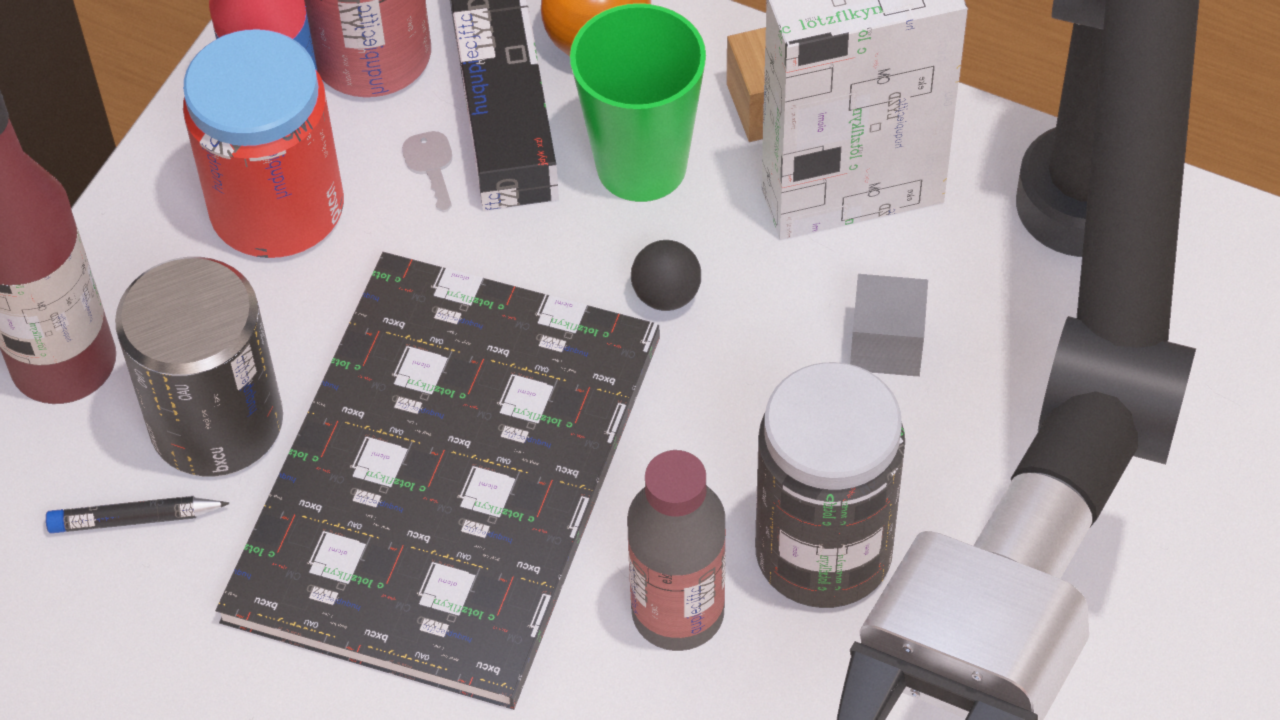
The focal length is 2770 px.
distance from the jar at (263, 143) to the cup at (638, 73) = 0.2 meters
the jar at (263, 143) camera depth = 1.5 meters
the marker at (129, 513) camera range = 1.5 meters
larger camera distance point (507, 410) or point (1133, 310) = Point (507, 410)
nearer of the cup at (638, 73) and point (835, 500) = Point (835, 500)
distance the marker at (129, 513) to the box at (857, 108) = 0.4 meters
